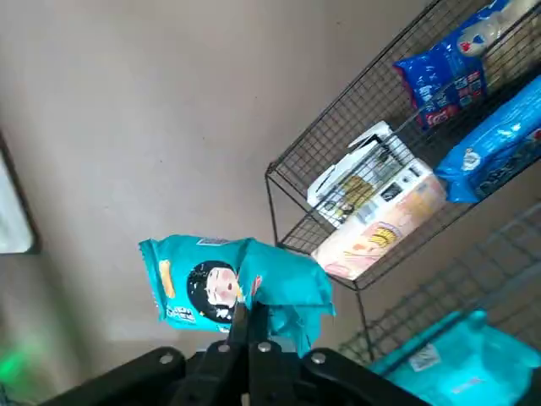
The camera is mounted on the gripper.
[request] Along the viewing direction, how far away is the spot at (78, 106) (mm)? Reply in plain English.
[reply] The distance between the lens and the spot at (78, 106) is 544 millimetres.
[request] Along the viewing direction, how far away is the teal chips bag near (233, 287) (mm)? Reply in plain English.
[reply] The distance between the lens and the teal chips bag near (233, 287) is 155 millimetres.
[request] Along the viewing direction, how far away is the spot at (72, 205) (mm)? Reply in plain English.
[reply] The distance between the lens and the spot at (72, 205) is 611 millimetres.
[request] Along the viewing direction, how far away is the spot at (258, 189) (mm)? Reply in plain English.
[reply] The distance between the lens and the spot at (258, 189) is 555 millimetres.
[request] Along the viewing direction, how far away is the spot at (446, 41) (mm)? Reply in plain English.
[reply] The distance between the lens and the spot at (446, 41) is 406 millimetres.
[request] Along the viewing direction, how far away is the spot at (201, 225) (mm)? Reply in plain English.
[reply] The distance between the lens and the spot at (201, 225) is 592 millimetres.
